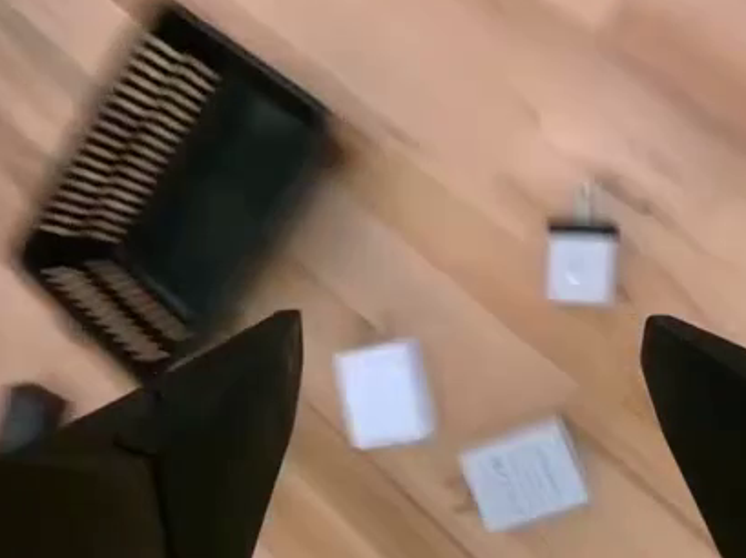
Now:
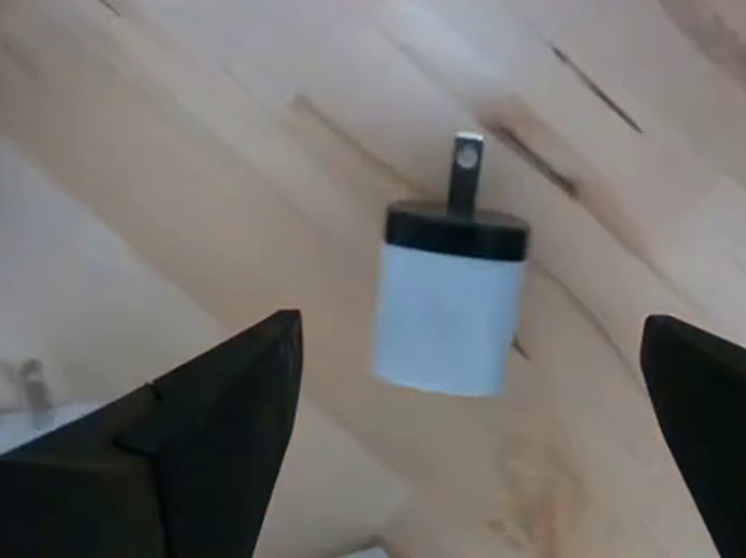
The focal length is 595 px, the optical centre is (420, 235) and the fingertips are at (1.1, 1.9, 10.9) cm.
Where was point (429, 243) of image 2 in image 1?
[566, 231]
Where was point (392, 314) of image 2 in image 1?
[552, 268]
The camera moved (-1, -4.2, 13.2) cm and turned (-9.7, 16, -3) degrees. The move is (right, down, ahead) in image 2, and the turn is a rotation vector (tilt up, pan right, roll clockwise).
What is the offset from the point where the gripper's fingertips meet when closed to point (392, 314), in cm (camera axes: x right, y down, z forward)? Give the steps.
In image 1: (552, 268)
Lens distortion: small
Corrected for the turn = (552, 268) rotated by (9.7, -16, 3) degrees = (384, 169)
Shift in y = 169 - 314 = -145 px
Pixels from centre = 169 - 235 = -66 px
Depth = (focal length · move down - pixels from centre · move ahead) / shift = (595 · (-4.2) - (-66) · 13.2) / (-145) = (-2499 - (-871.2)) / (-145) = -1627.8 / (-145) = 11.2 cm
Right of the camera = (x - centre x) · depth / focal length = (392 - 420) · 11.2 / 595 = -0.5 cm
Down from the camera = (y - centre y) · depth / focal length = (314 - 235) · 11.2 / 595 = 1.5 cm
Offset = (right, down, depth) - fingertips = (-0.5, 1.5, 11.2) - (1.1, 1.9, 10.9) = (-1.6, -0.4, 0.3) cm
Would the fingertips close on that exact spot? yes
